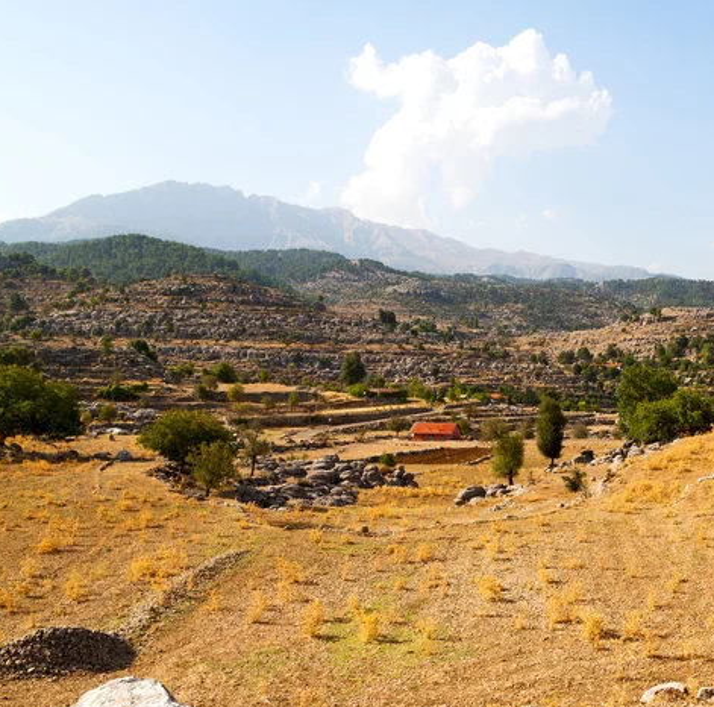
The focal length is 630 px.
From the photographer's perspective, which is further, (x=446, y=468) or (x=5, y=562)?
(x=446, y=468)

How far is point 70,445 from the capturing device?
188ft

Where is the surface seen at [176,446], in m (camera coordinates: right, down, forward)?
(-12.37, 6.49, 42.75)

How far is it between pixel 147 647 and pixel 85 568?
8.23 m

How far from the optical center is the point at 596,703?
11916 millimetres

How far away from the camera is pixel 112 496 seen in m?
35.2

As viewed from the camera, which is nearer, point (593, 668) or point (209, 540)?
point (593, 668)

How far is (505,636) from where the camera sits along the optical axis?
53.7ft

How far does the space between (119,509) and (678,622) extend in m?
26.6

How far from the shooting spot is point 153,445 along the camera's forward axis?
42.6m

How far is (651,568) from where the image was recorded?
21.4 meters

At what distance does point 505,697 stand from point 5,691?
11.1 m

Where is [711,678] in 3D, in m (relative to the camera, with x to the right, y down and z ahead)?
(7.21, 6.63, 12.50)

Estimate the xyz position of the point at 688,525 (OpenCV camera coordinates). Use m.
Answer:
(13.61, 7.11, 25.56)

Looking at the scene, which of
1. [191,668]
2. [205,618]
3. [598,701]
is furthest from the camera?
[205,618]

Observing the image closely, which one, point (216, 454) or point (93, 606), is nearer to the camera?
point (93, 606)

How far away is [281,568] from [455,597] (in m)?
6.87

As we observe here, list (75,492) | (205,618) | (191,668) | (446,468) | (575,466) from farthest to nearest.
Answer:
1. (446,468)
2. (575,466)
3. (75,492)
4. (205,618)
5. (191,668)

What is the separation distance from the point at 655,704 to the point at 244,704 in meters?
8.21

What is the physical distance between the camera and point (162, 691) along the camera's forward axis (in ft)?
22.3

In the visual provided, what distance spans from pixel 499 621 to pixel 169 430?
3043 cm

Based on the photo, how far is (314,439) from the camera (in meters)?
76.8

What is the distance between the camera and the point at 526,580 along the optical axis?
21212 millimetres
